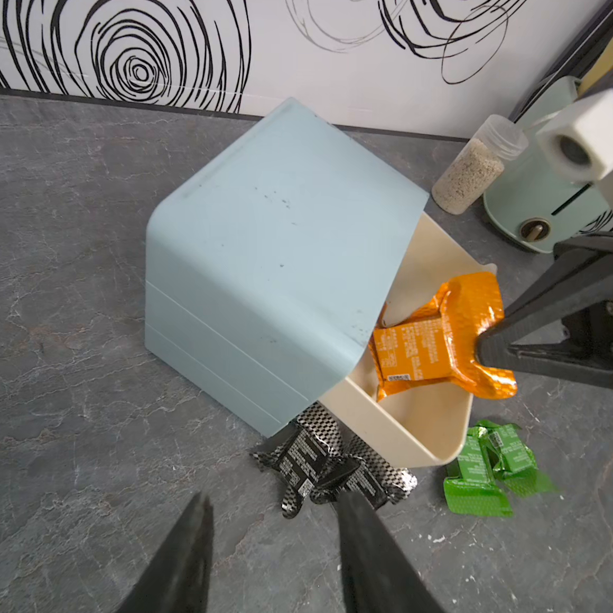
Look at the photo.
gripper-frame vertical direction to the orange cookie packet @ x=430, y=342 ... down
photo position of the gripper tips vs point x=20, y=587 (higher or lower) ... higher
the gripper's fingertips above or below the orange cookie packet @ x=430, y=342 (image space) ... below
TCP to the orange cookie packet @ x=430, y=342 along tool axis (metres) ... 0.115
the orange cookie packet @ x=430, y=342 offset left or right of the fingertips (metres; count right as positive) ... 0.091
